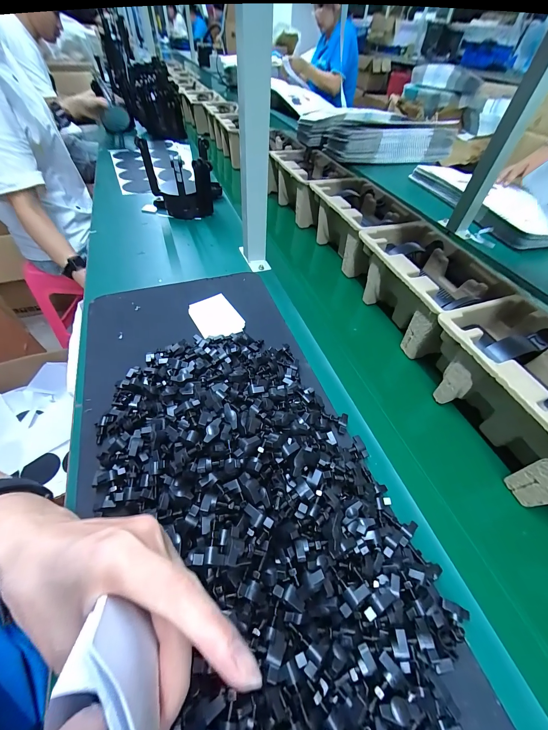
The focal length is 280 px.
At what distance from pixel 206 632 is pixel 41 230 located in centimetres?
89.3

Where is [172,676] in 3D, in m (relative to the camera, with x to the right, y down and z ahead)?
(-0.048, 0.146, 0.132)

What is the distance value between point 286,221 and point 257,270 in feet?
1.01

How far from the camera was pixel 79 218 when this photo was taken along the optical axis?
2.853 ft

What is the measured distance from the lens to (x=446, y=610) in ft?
0.78

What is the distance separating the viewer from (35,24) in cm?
139.3

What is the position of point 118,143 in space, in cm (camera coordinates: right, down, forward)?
(-65.6, -93.5, 118.2)

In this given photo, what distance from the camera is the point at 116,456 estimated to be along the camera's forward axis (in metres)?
0.30

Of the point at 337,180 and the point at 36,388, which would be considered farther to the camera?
the point at 36,388

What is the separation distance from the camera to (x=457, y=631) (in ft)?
0.71

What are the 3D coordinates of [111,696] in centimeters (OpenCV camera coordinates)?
(-5.5, 11.2, 9.5)

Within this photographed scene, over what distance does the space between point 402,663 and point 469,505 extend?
23.8cm

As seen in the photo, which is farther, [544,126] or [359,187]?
[544,126]

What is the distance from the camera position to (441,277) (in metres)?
0.45

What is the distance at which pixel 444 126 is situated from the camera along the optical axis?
988 mm

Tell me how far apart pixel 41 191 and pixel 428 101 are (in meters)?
2.10

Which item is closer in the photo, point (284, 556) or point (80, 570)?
point (80, 570)

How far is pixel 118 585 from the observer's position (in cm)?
12.8

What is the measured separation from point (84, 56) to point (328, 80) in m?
1.57

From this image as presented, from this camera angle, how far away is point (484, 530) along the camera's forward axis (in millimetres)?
356

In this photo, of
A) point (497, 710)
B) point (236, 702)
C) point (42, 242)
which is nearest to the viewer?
point (236, 702)

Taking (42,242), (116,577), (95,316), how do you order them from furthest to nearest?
(42,242), (95,316), (116,577)

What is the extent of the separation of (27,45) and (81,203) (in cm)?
99.4
